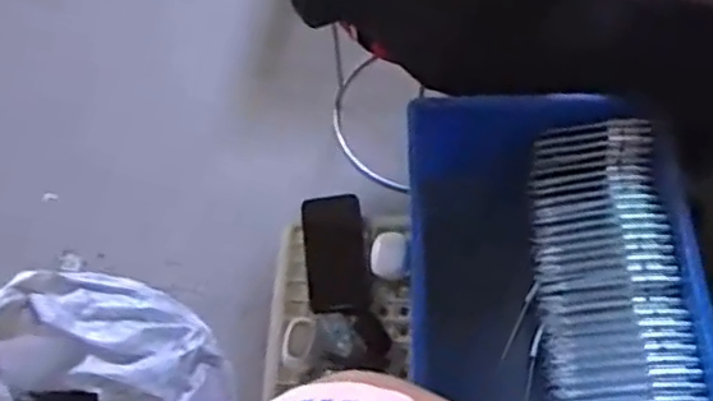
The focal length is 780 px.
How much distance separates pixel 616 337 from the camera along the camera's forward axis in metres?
0.770

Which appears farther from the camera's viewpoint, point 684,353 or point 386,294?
point 386,294

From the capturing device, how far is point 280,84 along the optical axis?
1447 mm

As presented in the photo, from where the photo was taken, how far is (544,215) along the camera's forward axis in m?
0.898

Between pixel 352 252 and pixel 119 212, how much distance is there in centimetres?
62.7

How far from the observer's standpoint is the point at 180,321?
909 mm

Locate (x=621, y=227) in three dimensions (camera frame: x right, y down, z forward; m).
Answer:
(0.286, 0.030, 0.831)

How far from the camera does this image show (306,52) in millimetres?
1419

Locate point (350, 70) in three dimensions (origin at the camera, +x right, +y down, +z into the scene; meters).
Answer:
(-0.010, -0.236, 1.426)

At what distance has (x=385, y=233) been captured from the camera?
97.8 cm

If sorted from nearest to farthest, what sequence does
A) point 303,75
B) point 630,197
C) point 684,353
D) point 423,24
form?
point 684,353 → point 630,197 → point 423,24 → point 303,75

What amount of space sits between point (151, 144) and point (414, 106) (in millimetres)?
651

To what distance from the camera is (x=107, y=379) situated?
854 mm

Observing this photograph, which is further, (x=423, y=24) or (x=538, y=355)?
(x=423, y=24)

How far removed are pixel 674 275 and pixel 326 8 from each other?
1.794 feet

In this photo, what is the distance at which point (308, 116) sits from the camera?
1.450m

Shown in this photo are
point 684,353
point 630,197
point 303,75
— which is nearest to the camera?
point 684,353

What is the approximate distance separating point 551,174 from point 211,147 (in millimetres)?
758

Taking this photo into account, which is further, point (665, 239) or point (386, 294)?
point (386, 294)

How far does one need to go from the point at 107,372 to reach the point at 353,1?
54.5 centimetres

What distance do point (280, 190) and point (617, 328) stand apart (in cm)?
82.6

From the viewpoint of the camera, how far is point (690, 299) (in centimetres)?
77.7

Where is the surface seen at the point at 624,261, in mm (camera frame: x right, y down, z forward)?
(282, 64, 810)
